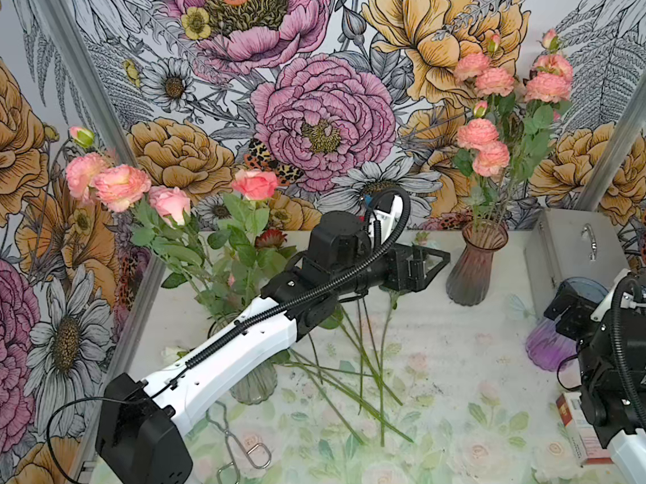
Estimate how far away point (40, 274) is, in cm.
78.9
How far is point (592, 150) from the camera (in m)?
1.08
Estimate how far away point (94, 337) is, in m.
0.96
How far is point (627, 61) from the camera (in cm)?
90.9
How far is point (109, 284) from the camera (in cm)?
102.4
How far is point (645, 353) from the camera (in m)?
0.55
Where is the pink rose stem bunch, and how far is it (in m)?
(159, 215), 0.665 m
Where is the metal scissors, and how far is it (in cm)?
(228, 478), 82.5 cm
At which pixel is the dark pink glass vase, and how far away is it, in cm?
(465, 282), 102.6 cm
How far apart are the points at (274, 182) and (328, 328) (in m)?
0.42
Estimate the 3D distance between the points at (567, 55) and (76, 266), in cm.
110.6
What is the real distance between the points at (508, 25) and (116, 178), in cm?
78.2
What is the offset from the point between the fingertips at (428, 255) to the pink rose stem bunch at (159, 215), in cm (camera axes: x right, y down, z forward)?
-42.4, -6.0, -4.9
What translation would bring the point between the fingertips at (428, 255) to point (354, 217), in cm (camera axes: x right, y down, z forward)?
-12.5, -4.5, -13.2
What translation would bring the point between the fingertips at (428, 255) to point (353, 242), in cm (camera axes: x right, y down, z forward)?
-12.6, -1.1, -14.5
